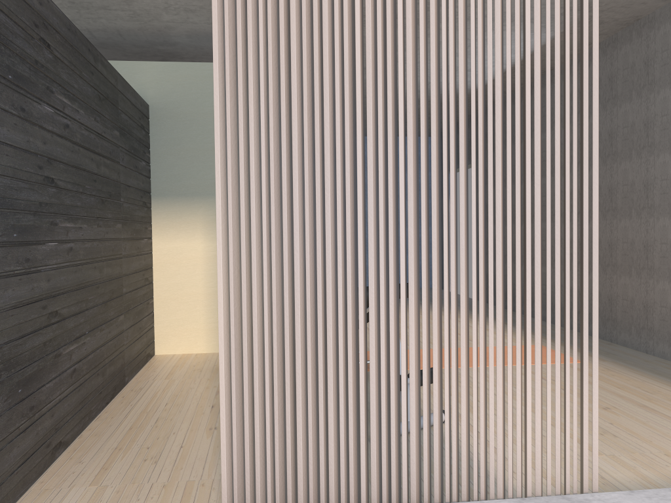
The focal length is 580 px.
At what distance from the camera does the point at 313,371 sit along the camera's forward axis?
1.63 meters

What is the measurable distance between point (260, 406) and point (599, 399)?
2.68 m

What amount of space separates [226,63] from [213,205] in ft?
11.7

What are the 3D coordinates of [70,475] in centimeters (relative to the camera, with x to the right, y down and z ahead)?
(-115, 97, 251)

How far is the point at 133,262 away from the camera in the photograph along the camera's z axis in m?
4.28

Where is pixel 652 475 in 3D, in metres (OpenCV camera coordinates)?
(1.33, 0.94, 2.43)

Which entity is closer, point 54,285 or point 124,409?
point 54,285

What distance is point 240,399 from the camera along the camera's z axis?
1.62 metres

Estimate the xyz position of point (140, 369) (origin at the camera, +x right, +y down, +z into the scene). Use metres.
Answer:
(-1.49, 0.91, 4.45)

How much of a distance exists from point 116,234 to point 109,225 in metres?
0.18

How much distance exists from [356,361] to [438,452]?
0.35 metres

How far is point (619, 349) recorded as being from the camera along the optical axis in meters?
4.99

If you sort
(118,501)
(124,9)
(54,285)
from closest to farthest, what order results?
(118,501) → (54,285) → (124,9)

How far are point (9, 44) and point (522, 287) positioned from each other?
6160 mm

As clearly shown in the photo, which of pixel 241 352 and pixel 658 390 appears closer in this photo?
pixel 241 352

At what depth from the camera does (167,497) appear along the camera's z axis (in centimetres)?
229

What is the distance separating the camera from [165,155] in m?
4.98

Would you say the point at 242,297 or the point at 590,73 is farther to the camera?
the point at 590,73

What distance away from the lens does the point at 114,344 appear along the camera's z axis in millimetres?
3719

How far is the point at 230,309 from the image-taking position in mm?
1587

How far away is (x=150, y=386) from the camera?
3965mm

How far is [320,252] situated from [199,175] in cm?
366

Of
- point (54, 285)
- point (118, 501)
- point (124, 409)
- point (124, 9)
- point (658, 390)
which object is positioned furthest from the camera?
point (124, 9)
